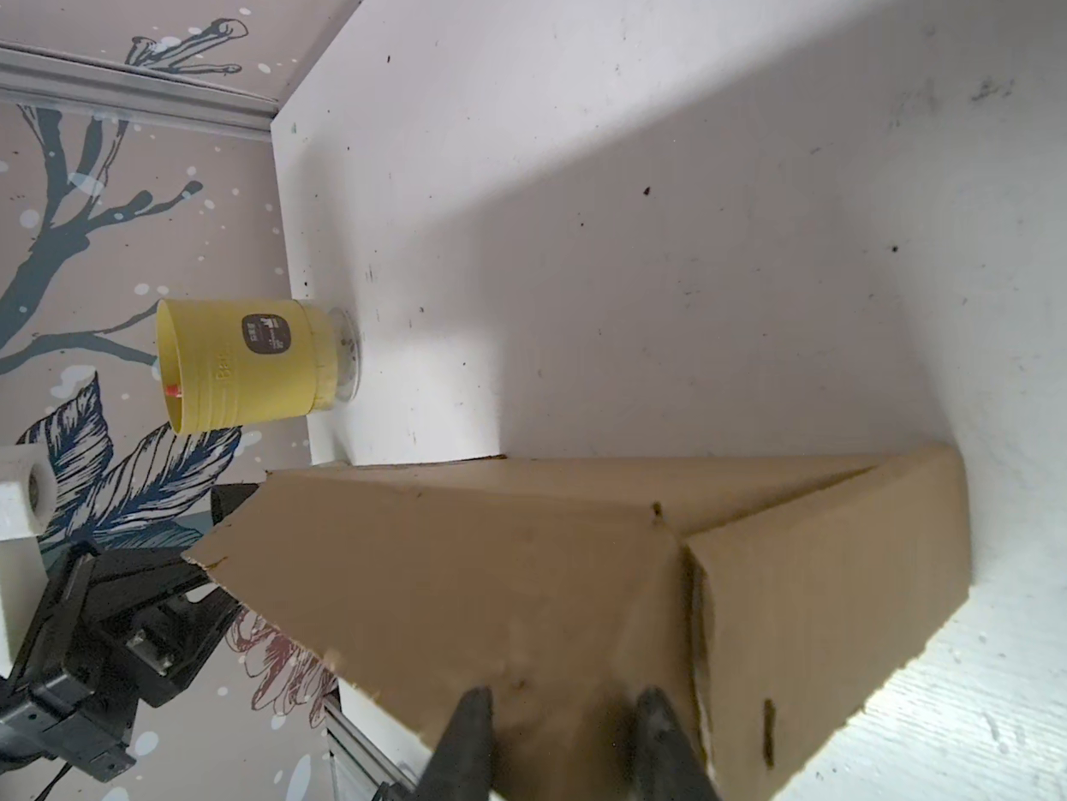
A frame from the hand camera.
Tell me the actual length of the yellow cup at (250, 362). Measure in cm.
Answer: about 17.4cm
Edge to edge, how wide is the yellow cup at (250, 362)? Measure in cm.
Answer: about 10.5cm
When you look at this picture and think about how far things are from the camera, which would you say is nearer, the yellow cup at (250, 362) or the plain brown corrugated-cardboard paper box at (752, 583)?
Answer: the plain brown corrugated-cardboard paper box
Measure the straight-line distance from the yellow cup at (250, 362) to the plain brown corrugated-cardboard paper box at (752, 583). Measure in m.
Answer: about 0.512m
